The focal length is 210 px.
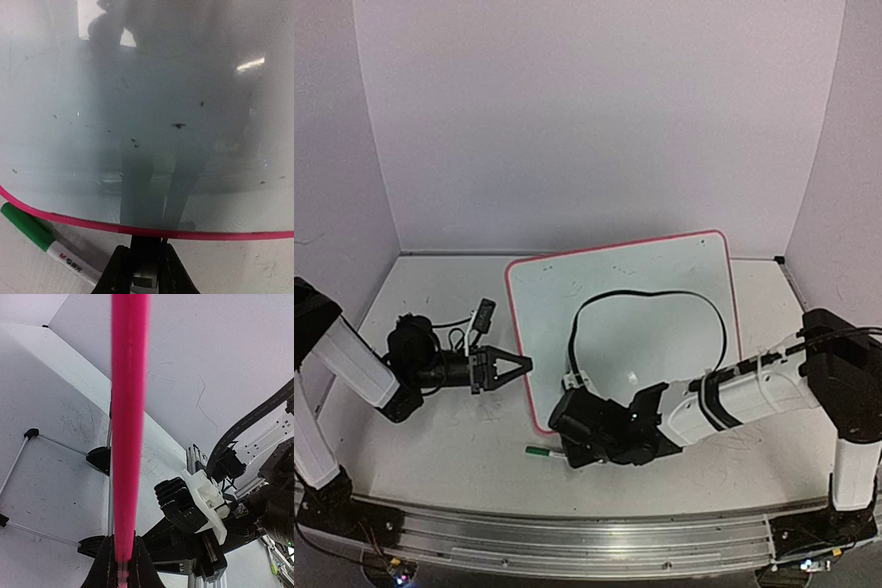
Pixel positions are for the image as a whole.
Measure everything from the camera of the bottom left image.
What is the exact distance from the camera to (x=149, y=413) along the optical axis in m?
0.76

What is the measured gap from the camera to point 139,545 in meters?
0.08

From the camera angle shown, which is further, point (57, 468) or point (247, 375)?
point (247, 375)

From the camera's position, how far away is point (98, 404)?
0.50 metres

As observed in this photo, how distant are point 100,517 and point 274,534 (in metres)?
0.21

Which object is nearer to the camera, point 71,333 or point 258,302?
point 258,302

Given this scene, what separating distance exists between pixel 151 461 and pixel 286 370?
61.8cm

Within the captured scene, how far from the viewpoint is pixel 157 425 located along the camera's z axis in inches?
28.68

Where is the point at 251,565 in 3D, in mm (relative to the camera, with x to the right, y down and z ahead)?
(320, 363, 493)

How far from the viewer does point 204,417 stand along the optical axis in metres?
0.75

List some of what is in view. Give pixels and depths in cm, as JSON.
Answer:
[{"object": "pink bar", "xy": [130, 416], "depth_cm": 4.5}]

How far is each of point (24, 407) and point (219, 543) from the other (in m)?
0.33

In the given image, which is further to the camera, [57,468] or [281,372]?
[281,372]

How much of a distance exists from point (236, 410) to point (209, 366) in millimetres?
187

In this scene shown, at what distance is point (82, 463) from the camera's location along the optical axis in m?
0.32

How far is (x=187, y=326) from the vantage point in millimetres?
642

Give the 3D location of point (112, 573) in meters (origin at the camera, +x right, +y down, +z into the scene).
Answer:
(-0.011, 0.046, 0.062)

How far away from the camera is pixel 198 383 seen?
2.324ft
